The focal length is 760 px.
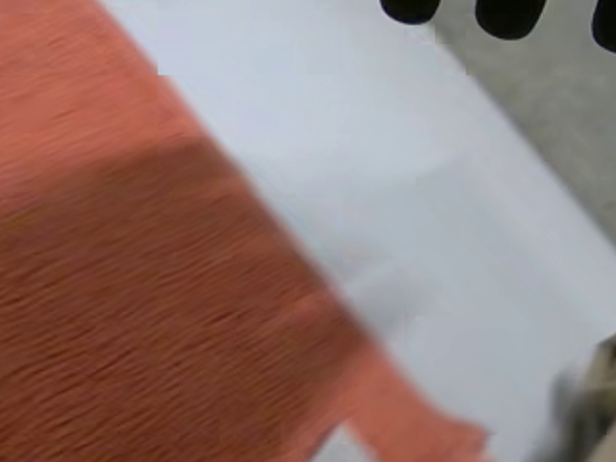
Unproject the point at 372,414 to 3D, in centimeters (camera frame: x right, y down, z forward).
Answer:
(2.0, 5.7, 23.4)

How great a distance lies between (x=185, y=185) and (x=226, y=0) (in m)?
0.149

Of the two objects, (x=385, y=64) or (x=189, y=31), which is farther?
(x=385, y=64)

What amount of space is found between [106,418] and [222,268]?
72mm

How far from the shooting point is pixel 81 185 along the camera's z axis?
0.688ft

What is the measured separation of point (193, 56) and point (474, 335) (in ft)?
0.529

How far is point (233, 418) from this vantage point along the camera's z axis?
0.194 m

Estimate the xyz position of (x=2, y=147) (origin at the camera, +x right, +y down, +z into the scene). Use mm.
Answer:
(-81, -22, 198)

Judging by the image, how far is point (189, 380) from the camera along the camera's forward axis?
0.192 meters

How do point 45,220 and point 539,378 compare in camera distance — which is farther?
point 539,378

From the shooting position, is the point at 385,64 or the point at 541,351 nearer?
the point at 541,351

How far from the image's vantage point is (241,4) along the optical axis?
36.9 cm

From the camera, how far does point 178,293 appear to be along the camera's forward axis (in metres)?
0.209

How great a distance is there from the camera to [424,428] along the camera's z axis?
24.9 cm

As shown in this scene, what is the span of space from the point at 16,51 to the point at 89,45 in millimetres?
33

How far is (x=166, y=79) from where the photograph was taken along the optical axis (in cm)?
27.7

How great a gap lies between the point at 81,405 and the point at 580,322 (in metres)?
0.321

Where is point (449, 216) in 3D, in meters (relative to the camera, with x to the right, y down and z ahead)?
(0.070, -0.007, 0.382)

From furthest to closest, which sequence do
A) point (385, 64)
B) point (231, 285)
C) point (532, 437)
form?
point (385, 64) > point (532, 437) > point (231, 285)

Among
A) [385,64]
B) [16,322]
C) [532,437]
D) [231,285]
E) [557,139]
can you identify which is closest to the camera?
[16,322]

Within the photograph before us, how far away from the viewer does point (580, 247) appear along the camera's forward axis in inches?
20.56

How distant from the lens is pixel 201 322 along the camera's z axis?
0.209 meters

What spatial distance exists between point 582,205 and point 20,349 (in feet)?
1.703
